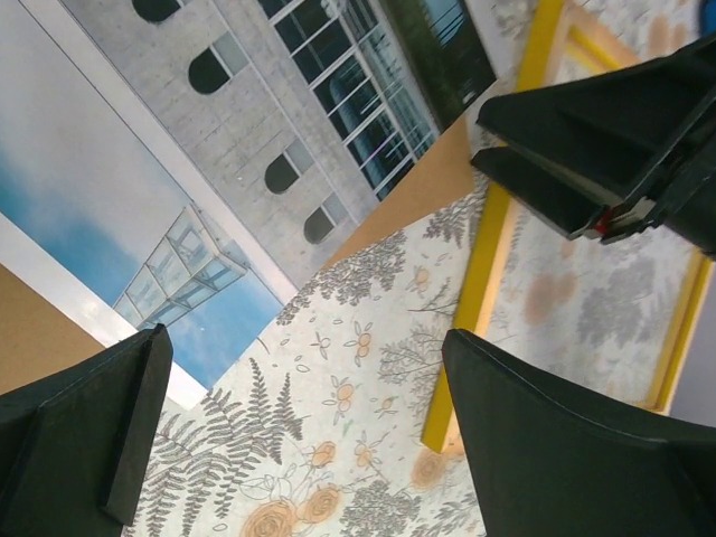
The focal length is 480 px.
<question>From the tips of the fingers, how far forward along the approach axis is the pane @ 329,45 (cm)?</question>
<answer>About 16.9 centimeters.</answer>
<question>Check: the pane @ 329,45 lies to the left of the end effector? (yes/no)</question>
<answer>No.</answer>
